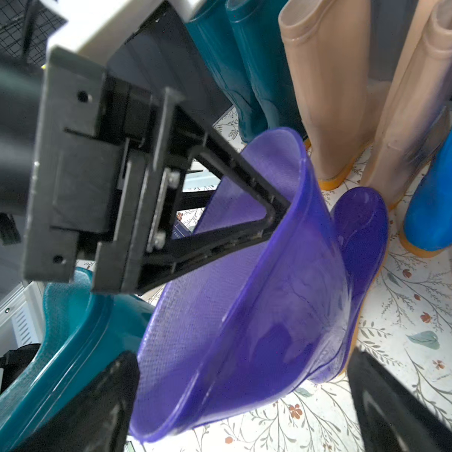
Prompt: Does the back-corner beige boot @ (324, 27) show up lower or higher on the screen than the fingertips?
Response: higher

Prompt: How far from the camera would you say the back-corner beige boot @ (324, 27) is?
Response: 245 mm

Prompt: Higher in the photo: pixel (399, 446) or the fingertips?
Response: the fingertips

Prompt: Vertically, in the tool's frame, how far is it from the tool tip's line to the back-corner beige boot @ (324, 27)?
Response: up: 135 mm

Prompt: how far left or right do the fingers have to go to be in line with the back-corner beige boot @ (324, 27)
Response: right: 73 mm

